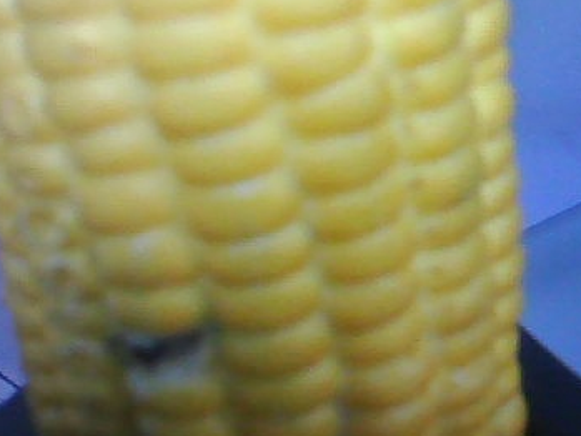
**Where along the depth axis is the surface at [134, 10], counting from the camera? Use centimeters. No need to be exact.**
6 centimeters

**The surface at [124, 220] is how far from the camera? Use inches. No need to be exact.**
3 inches

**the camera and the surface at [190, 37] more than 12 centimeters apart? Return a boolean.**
false

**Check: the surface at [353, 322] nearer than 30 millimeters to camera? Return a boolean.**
false

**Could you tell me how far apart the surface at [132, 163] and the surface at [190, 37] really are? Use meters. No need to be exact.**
0.01 meters

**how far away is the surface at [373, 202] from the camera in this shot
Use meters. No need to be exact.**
0.07 meters

